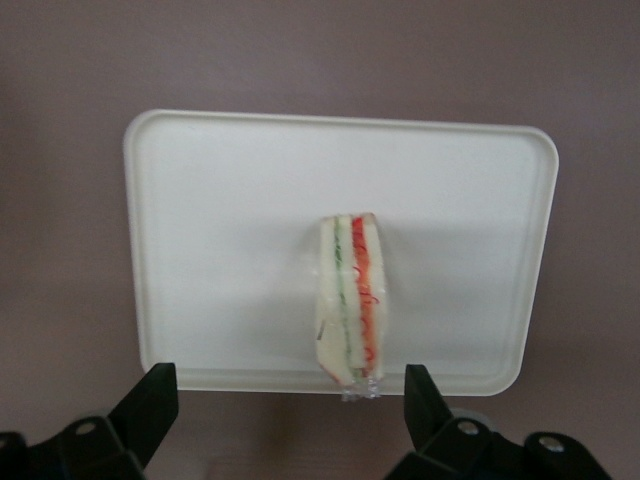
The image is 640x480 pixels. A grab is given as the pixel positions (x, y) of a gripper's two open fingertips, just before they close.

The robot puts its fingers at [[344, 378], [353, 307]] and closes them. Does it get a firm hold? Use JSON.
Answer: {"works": false, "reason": "slips"}

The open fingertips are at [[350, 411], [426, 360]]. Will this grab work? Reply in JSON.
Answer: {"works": false, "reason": "slips"}

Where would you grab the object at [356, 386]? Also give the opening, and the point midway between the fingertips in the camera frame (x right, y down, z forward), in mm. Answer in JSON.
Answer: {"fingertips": [[311, 361], [392, 311]], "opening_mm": 79, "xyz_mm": [23, 75, 317]}

